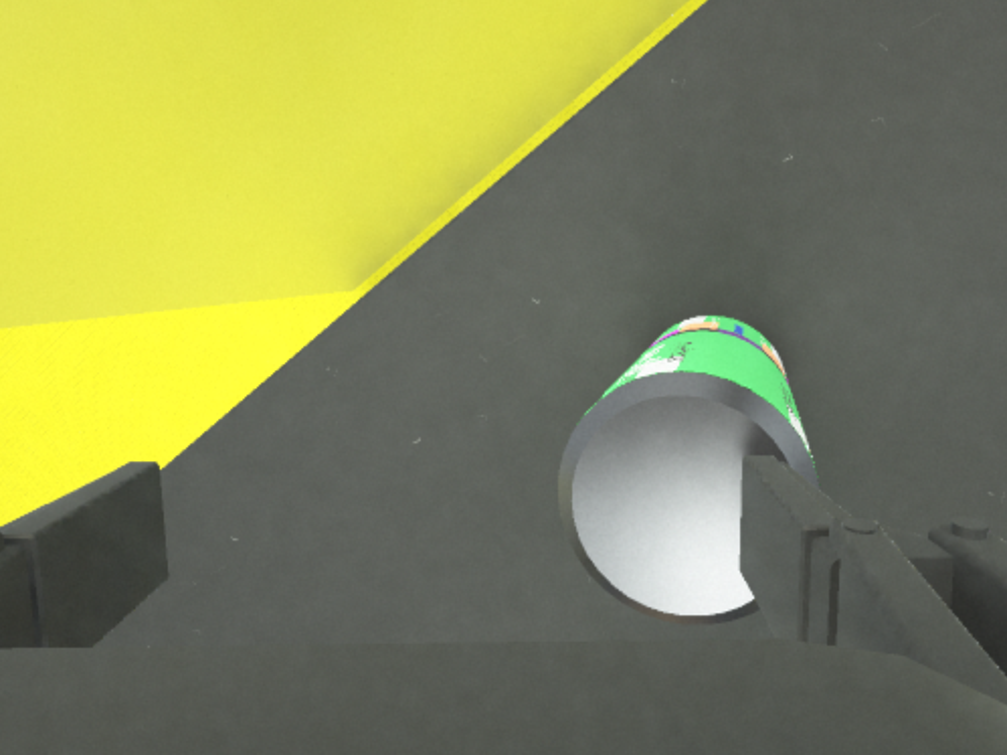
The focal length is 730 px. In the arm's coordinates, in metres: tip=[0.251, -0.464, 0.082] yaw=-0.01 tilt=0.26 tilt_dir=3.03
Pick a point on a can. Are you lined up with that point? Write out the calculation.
Can: pixel (678, 470)
Spot straight below the gripper: (603, 379)
Offset right in the image ≈ 0.040 m
Offset up in the image ≈ 0.007 m (measured parallel to the ground, though from here the point appears below the landing spot)
Image right, in the arm's axes = (cos(yaw), sin(yaw)) = (cos(-0.01), sin(-0.01)) = (1.000, -0.010)
Image up, in the arm's axes = (-sin(yaw), cos(yaw)) = (0.010, 1.000)
Move = offset right × image right + offset up × image up = 0.040 × (1.000, -0.010) + 0.007 × (0.010, 1.000) = (0.040, 0.007) m
New position = tip + move = (0.251, -0.464) + (0.040, 0.007) = (0.291, -0.457) m
Distance to move = √(0.040² + 0.007²) = 0.041 m
Lined up (within 0.02 m)? 0.041 ≥ 0.02, so no
